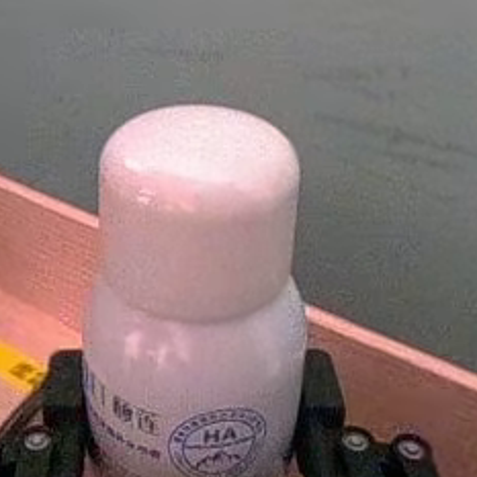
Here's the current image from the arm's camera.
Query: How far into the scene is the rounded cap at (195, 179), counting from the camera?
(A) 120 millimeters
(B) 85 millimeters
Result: (A) 120 millimeters
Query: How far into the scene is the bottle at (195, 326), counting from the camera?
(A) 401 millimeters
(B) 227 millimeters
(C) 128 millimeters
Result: (C) 128 millimeters
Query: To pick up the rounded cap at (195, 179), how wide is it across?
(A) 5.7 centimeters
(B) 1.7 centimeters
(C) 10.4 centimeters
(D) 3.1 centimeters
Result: (D) 3.1 centimeters
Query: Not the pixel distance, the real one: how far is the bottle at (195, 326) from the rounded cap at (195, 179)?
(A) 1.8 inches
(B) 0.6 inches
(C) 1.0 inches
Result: (C) 1.0 inches
